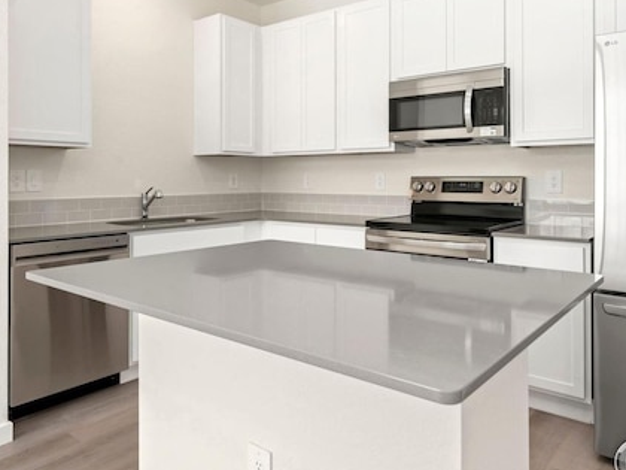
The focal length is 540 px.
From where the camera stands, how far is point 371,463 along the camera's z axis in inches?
45.4

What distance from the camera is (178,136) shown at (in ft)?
13.4

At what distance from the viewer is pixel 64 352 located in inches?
113

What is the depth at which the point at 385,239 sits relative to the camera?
3.24 meters

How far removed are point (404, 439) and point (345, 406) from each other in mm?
152

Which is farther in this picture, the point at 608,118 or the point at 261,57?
the point at 261,57

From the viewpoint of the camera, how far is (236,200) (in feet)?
15.0

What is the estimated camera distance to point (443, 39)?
10.6 ft

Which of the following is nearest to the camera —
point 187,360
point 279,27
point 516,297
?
point 516,297

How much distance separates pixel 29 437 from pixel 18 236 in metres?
0.94

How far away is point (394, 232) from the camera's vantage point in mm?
3196

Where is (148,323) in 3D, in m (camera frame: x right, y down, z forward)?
(-0.50, 0.27, 1.67)

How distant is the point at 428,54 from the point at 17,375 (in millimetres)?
2896

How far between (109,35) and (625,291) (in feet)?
11.1

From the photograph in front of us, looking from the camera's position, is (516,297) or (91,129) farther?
(91,129)

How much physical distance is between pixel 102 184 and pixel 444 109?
230 cm

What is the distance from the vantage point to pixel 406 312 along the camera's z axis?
1109mm

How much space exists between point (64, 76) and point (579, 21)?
2832mm

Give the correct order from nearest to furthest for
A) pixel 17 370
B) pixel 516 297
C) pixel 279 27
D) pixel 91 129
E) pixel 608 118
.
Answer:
pixel 516 297 < pixel 608 118 < pixel 17 370 < pixel 91 129 < pixel 279 27

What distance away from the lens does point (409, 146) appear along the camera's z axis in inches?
147

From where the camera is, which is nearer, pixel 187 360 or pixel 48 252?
pixel 187 360

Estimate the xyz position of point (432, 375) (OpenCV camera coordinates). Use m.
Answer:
(0.17, 0.20, 0.78)

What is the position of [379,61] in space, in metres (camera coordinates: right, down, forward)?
(0.45, -1.18, 3.55)
